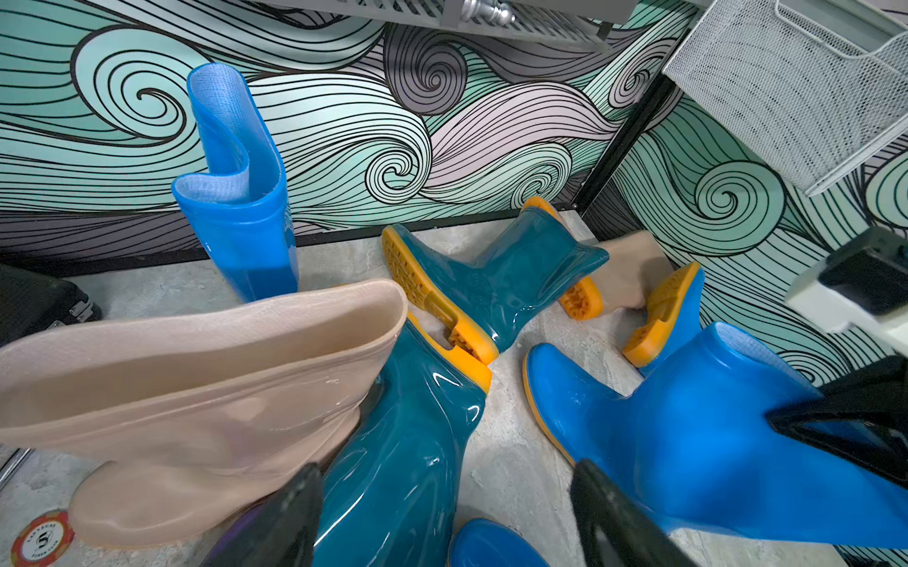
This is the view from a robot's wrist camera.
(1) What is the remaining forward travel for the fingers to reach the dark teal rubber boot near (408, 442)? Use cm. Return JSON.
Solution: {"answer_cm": 16.3}
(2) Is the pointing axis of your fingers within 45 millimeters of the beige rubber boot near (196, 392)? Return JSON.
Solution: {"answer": false}
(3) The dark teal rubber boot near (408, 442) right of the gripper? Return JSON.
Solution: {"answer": false}
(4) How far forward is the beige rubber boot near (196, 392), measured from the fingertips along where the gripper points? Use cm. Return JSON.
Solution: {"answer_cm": 3.9}
